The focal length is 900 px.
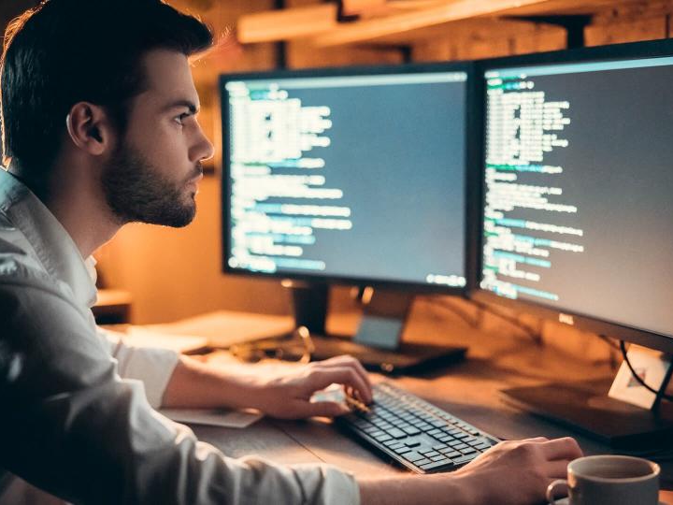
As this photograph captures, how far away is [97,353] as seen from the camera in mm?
859

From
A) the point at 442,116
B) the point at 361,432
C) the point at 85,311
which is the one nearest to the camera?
the point at 85,311

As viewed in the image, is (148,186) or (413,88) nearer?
(148,186)

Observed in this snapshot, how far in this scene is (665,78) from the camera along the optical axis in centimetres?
114

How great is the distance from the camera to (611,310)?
1.26m

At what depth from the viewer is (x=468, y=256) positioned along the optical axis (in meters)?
1.53

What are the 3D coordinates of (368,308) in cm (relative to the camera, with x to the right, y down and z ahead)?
(6, 11, 174)

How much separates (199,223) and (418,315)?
0.57 m

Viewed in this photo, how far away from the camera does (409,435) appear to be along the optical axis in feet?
3.80

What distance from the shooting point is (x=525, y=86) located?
4.46ft

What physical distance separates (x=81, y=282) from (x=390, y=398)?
1.60 feet

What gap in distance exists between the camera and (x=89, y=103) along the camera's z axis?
1.07 meters

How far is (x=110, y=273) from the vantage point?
2.34 meters

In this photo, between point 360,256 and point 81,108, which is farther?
point 360,256

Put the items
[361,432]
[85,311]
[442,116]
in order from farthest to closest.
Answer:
[442,116] > [361,432] > [85,311]

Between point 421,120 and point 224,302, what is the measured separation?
2.79 ft

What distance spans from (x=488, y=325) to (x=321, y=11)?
732 millimetres

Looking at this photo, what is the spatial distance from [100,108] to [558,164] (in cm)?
65

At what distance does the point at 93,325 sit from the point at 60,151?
224 mm

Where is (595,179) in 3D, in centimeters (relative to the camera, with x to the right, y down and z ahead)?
(36, -10, 125)

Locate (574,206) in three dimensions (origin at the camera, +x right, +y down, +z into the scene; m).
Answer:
(0.34, -0.07, 1.29)

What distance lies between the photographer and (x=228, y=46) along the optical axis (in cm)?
221
